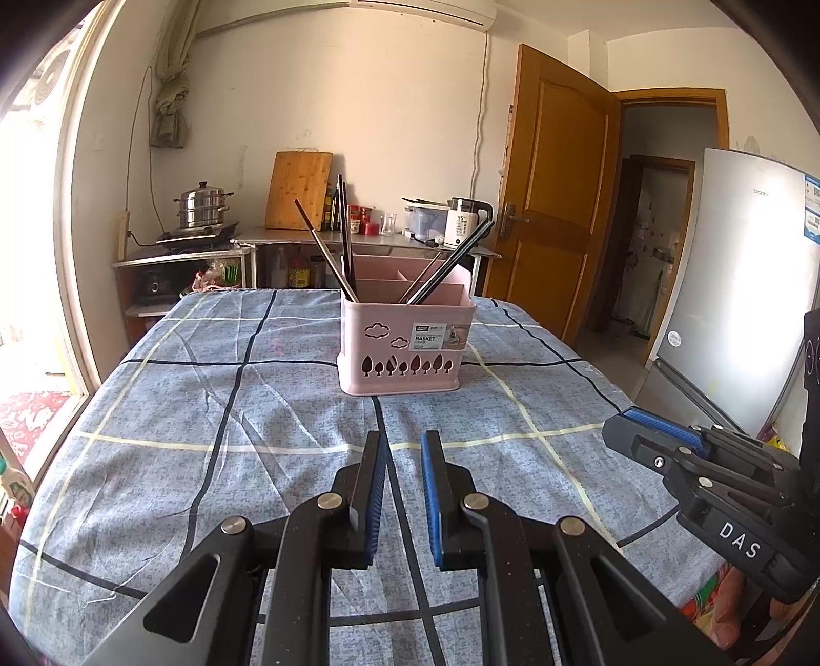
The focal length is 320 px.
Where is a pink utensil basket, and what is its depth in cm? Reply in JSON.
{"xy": [397, 348], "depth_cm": 34.5}
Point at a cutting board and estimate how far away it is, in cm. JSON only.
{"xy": [300, 177], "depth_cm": 137.4}
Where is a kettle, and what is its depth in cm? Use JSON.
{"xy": [465, 213], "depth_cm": 127.3}
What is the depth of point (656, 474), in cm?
26.1
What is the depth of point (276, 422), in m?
0.289
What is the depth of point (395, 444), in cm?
29.1
